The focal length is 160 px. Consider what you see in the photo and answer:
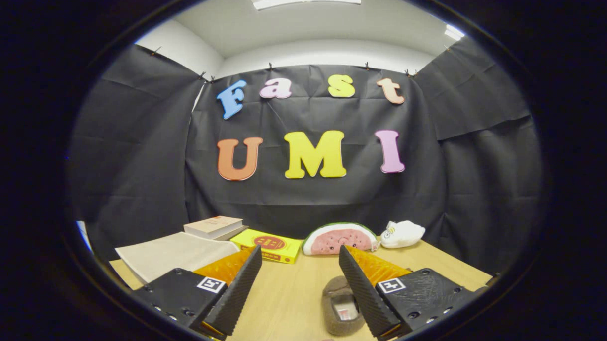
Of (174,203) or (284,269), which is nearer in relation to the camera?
(284,269)

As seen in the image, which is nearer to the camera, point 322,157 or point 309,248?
point 309,248

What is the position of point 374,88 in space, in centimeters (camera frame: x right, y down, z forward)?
(51.1, -69.5, 92.8)

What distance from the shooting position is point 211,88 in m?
1.055

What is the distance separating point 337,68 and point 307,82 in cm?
29.3

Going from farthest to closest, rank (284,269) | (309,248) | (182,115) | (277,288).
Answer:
1. (182,115)
2. (309,248)
3. (284,269)
4. (277,288)

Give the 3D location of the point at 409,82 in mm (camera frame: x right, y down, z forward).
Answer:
(850, -842, 878)

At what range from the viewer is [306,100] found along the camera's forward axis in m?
0.968

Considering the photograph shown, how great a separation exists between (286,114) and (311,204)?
25.62 inches

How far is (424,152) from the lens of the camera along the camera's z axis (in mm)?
820

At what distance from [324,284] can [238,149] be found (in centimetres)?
96.7

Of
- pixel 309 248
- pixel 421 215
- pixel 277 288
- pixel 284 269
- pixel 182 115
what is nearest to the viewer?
pixel 277 288

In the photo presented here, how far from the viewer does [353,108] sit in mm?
936

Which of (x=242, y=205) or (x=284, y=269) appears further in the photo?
(x=242, y=205)

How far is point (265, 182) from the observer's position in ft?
3.027

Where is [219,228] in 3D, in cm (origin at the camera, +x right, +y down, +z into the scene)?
(-35.7, 27.8, 56.7)

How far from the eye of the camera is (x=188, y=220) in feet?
2.938

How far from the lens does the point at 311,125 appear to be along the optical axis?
94.1 cm

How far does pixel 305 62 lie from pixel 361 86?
52.0 cm

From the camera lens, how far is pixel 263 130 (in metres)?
0.986

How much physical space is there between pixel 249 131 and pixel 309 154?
44.2 cm

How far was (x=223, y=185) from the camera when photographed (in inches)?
37.26

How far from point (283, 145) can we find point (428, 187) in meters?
0.983
